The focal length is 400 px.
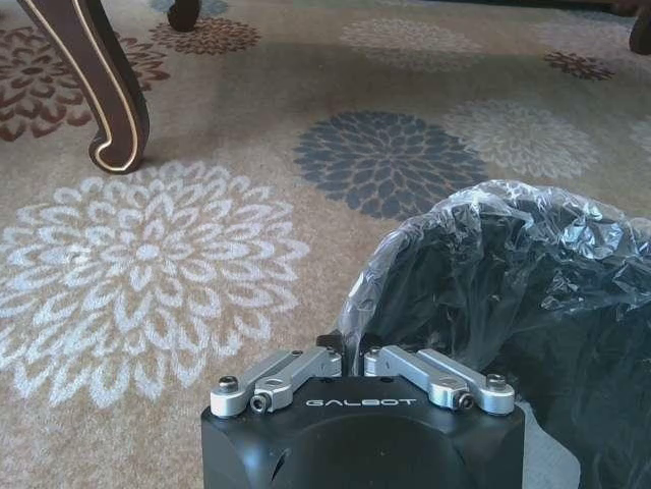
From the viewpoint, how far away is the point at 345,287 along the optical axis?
0.56 meters

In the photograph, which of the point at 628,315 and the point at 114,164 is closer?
the point at 628,315

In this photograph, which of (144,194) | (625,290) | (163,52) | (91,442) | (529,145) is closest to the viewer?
(625,290)

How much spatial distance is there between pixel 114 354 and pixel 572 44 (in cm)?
166.5

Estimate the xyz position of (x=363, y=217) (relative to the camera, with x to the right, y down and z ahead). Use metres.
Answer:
(0.059, -0.054, 0.665)

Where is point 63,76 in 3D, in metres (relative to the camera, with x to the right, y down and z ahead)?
(-0.605, -0.398, 0.911)

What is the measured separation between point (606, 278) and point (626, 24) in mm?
1970

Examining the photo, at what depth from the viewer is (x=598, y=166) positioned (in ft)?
2.76

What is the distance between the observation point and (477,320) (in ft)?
0.78

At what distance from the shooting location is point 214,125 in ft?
2.69

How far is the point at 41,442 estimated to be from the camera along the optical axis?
39.4cm

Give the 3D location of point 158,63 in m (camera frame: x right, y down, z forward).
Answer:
(-0.426, -0.469, 1.000)

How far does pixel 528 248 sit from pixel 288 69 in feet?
3.16

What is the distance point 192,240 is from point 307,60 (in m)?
0.72

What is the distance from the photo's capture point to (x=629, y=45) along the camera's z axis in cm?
142.2

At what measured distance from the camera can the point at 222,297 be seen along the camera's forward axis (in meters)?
0.53

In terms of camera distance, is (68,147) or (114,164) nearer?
(114,164)

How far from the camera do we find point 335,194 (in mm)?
702

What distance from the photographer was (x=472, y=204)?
22.6 centimetres

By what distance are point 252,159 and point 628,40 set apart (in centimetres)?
156.0

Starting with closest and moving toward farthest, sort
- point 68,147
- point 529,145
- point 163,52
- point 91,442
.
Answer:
point 91,442, point 68,147, point 529,145, point 163,52

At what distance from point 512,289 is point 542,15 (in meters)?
1.84

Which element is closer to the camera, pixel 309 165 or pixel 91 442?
pixel 91 442
